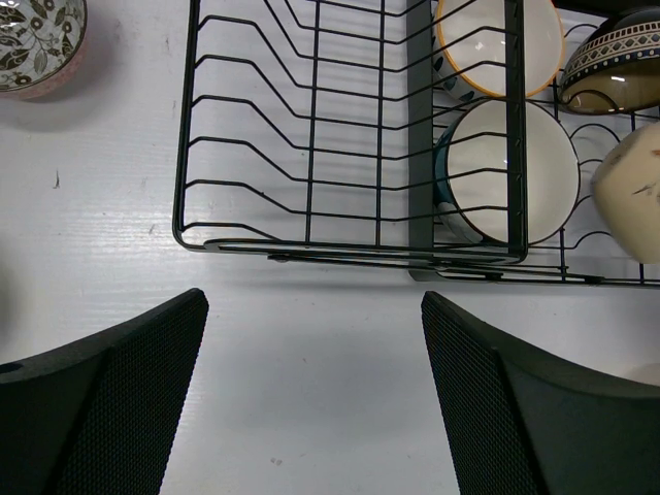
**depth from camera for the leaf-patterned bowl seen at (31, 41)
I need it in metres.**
0.310 metres

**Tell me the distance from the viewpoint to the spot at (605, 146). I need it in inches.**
16.4 inches

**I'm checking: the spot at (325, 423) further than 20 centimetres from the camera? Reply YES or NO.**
YES

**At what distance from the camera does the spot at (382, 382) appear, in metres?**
0.350 metres

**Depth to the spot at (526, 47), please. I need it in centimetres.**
33.5 centimetres

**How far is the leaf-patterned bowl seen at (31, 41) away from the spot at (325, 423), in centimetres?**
38.3 centimetres

